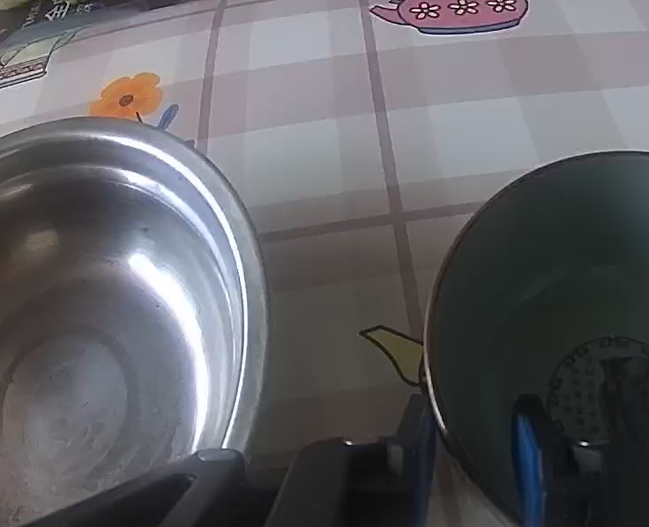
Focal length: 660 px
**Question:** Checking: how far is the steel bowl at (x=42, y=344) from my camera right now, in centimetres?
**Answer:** 22.0 centimeters

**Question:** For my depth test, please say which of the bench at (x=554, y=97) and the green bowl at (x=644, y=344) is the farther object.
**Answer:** The bench

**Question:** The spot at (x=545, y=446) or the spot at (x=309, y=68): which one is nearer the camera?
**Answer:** The spot at (x=545, y=446)

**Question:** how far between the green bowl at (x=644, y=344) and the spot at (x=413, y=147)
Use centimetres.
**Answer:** 11.9 centimeters

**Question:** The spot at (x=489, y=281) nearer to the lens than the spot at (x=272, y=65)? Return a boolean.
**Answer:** True

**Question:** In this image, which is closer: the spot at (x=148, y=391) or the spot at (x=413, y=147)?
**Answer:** The spot at (x=148, y=391)

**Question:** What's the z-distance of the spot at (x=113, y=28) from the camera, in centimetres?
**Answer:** 33.6 centimeters

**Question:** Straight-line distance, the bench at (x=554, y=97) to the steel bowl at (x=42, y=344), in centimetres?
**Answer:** 22.3 centimeters

